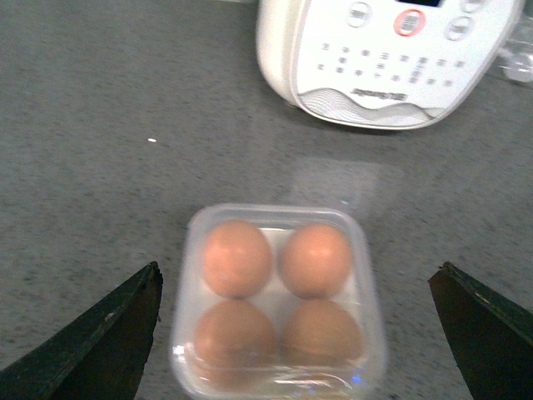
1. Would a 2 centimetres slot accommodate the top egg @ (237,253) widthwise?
nope
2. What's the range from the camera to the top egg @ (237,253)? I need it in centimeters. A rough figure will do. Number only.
17
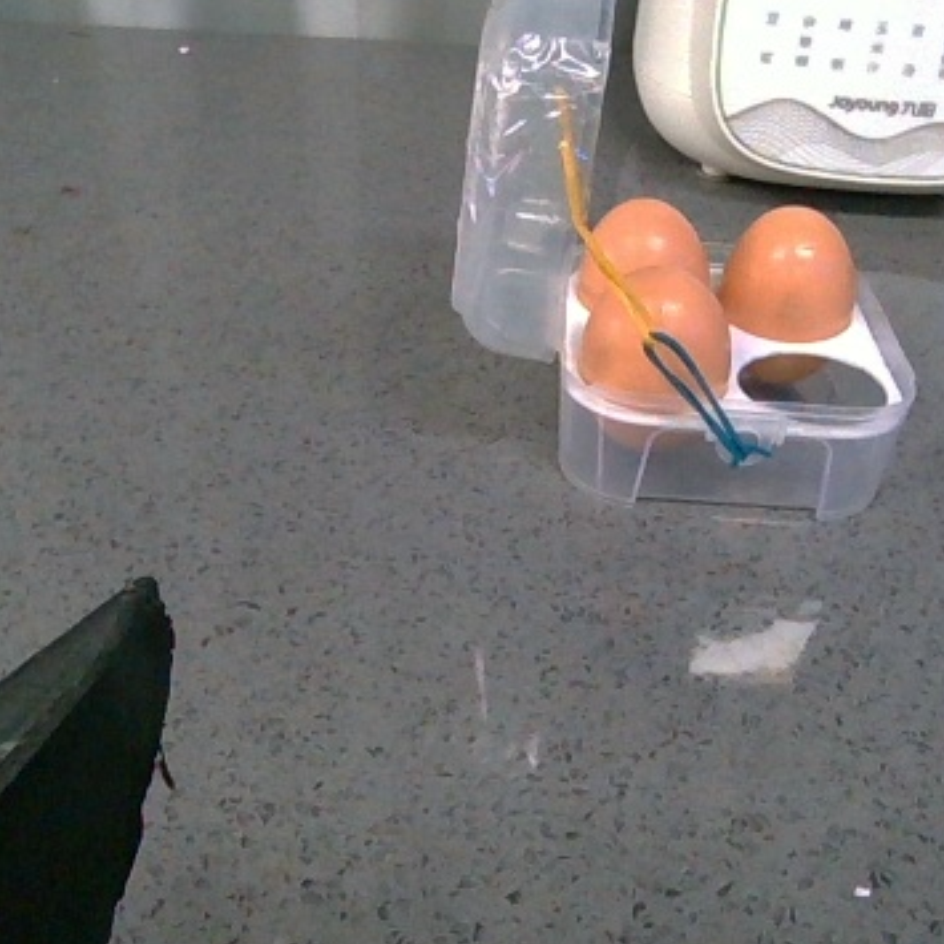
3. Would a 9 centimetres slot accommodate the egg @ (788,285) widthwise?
yep
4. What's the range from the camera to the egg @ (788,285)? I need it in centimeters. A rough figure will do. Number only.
32
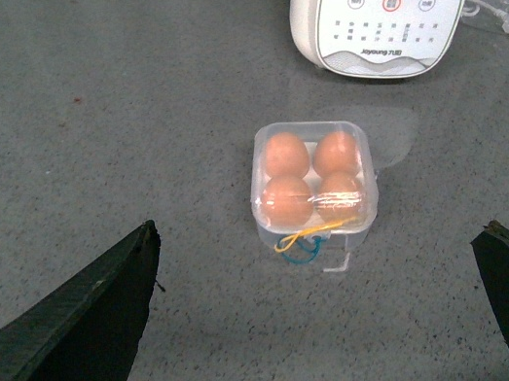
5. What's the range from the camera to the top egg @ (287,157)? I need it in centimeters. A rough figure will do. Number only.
32
